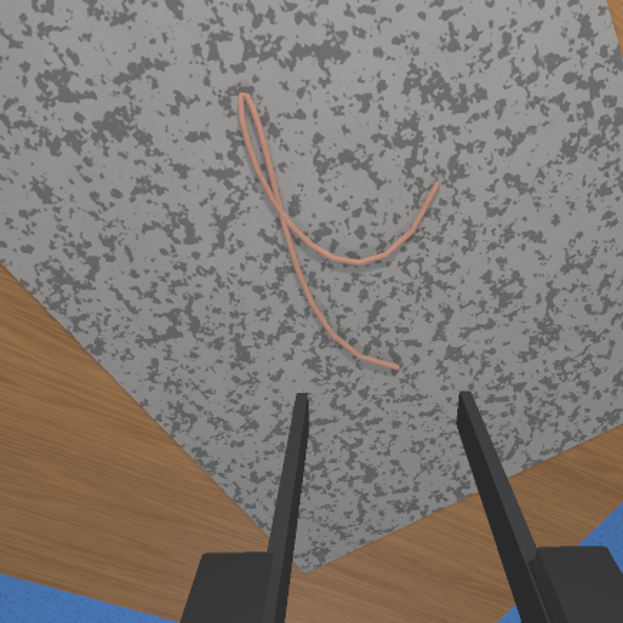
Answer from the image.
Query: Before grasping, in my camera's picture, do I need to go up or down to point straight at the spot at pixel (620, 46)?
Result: Up.
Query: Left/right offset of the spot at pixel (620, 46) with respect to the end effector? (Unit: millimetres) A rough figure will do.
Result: Right: 152 mm.
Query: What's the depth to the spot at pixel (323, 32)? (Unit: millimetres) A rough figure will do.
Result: 243 mm.
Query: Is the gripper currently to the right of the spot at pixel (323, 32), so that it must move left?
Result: Yes.
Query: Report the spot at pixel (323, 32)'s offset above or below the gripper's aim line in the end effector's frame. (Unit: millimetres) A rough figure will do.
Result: Up: 130 mm.
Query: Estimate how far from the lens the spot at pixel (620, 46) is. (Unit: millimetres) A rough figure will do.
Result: 259 mm.
